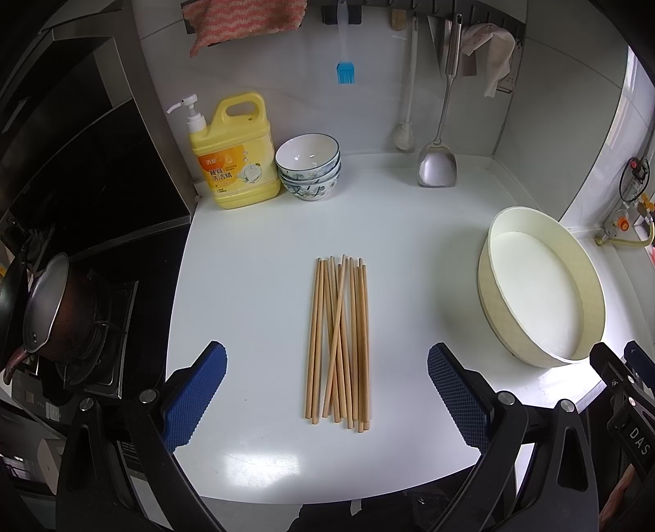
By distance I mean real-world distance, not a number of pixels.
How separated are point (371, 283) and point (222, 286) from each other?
0.236m

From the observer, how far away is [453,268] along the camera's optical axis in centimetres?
38.1

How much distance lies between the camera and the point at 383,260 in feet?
1.298

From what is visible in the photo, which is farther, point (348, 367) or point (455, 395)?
point (348, 367)

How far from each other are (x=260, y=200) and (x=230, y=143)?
146 millimetres

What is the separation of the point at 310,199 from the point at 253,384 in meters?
0.337

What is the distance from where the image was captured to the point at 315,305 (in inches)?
13.95

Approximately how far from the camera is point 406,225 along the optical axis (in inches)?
17.07

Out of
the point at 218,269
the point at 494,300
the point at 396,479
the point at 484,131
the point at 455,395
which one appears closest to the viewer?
the point at 455,395

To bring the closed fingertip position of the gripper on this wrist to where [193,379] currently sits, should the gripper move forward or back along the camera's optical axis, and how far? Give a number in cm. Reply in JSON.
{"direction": "back", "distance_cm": 5.4}

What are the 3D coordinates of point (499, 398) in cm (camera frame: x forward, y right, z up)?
(6.2, 5.8, -4.2)

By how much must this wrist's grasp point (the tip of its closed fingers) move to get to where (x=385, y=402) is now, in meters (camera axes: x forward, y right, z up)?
(0.150, 0.073, -0.127)

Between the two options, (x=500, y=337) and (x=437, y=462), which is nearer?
(x=437, y=462)

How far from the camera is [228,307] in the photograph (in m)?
0.362

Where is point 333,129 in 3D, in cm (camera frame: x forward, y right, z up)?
(44.8, 1.2, 28.9)

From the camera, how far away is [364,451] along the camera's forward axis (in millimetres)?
246

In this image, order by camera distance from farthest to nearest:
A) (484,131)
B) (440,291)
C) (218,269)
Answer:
(484,131)
(218,269)
(440,291)

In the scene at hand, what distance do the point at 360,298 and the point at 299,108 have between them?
1.198 feet

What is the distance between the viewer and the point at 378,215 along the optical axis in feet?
1.479

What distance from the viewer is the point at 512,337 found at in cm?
26.1

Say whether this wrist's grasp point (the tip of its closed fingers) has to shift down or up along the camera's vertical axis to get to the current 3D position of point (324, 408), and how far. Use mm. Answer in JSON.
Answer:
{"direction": "down", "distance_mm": 130}

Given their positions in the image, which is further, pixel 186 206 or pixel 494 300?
pixel 186 206

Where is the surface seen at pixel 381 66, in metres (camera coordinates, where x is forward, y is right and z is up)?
(0.337, 0.100, 0.378)

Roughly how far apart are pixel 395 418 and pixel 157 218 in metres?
0.583

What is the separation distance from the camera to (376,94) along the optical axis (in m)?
0.387

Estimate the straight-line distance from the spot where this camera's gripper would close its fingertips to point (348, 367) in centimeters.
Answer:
19.5

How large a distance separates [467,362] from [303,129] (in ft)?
1.632
